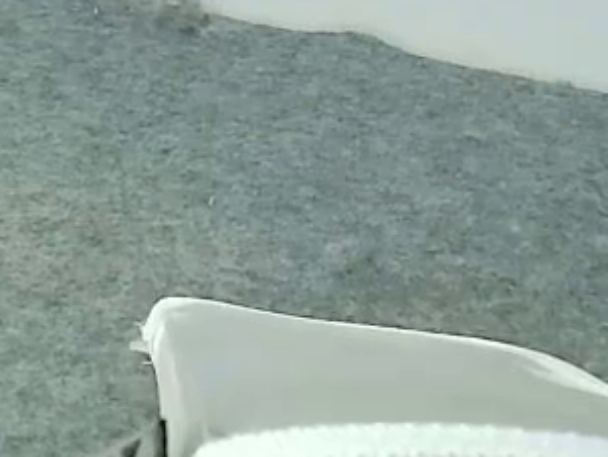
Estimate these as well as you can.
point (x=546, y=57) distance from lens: 20.7 inches.
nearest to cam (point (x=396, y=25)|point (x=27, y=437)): Point (x=27, y=437).
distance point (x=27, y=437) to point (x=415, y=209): 8.2 inches.
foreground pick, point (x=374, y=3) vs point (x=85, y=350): Point (x=85, y=350).
